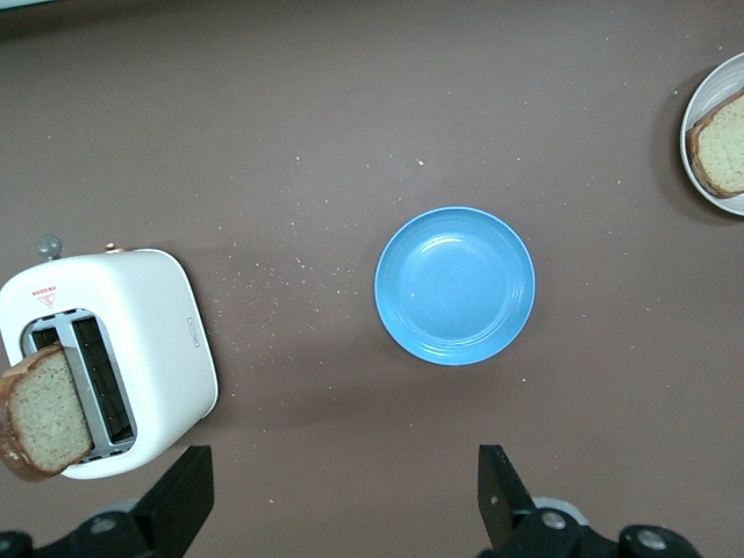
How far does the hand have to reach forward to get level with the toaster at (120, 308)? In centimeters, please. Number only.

27.0

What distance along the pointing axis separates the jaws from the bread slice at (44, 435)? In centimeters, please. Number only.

22.2

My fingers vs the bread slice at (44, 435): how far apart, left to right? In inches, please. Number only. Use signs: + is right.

-11.1

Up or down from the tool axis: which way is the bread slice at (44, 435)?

down

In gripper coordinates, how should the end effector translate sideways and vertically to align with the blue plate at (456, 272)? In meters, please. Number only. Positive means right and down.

(0.111, -0.041)

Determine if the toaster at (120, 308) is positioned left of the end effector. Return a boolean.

True

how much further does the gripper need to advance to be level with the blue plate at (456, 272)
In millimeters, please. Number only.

413

